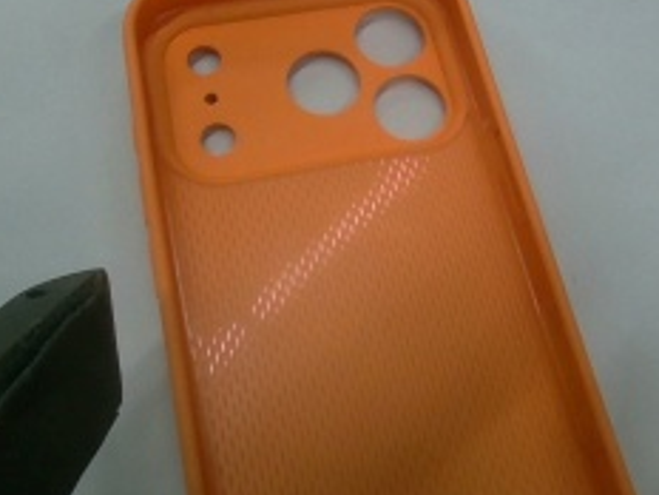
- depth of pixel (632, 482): 4.6in
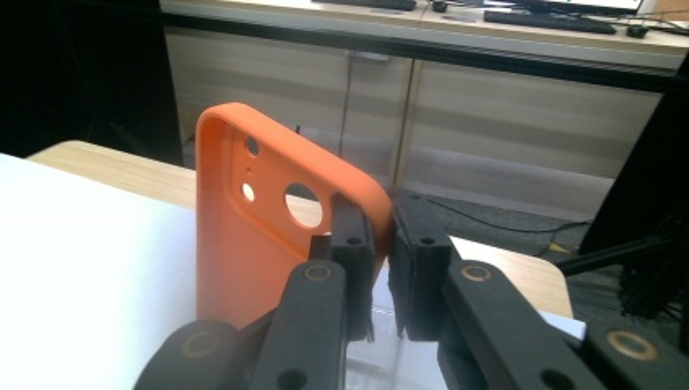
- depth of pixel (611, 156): 53.0in
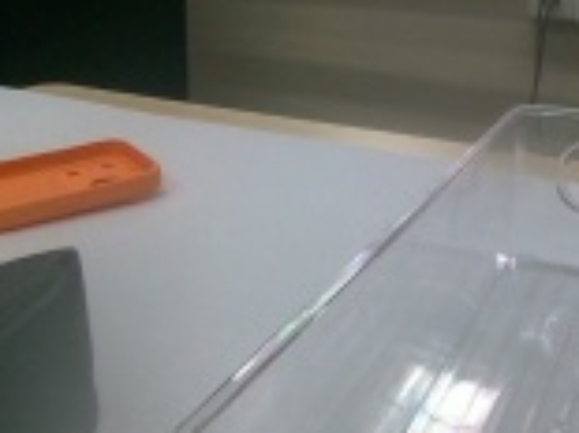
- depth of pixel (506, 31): 60.7in
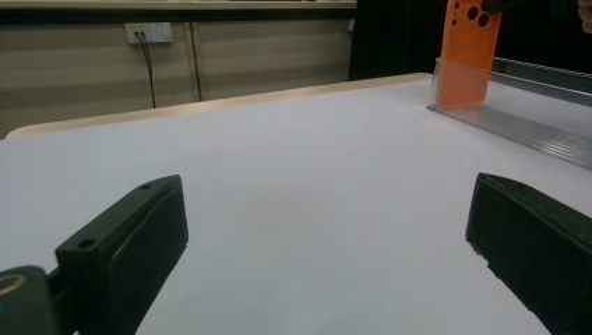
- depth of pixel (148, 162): 11.8in
